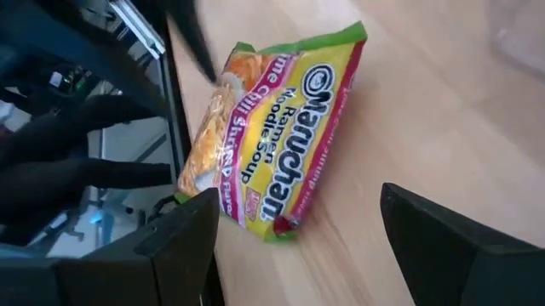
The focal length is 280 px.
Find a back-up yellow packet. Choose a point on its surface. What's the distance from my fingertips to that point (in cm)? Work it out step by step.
Where the fingertips would meet: at (297, 200), depth ≈ 10.9 cm
Back-up yellow packet: at (258, 155), depth ≈ 17.2 cm
Ahead = object depth - fingertip depth = 17.2 - 10.9 = 6.3 cm
Right of the fingertips ≈ -1.8 cm
Down from the fingertips ≈ -1.7 cm
Distance = sqrt(ahead^2 + right^2 + down^2) = sqrt(6.3^2 + (-1.8)^2 + (-1.7)^2) = 6.8 cm
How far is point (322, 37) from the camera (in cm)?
17.8
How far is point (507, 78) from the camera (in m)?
0.138
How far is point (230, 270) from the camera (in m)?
0.195
